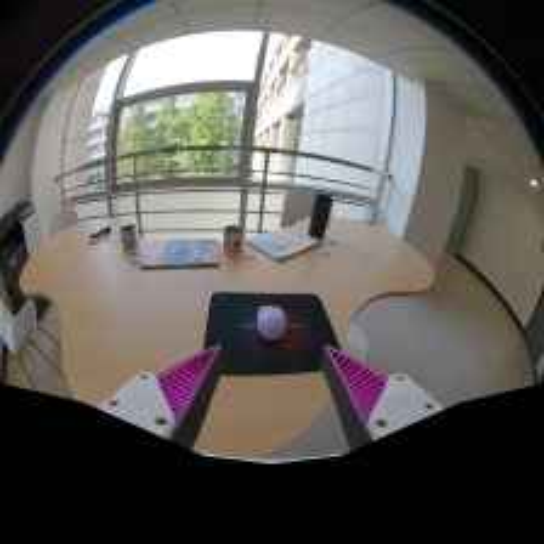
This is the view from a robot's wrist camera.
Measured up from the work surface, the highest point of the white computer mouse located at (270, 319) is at 5.0 cm.
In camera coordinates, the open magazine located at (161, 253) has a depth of 70.2 cm.
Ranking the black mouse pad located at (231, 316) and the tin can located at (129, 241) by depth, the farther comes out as the tin can.
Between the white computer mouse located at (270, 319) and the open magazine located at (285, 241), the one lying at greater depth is the open magazine.
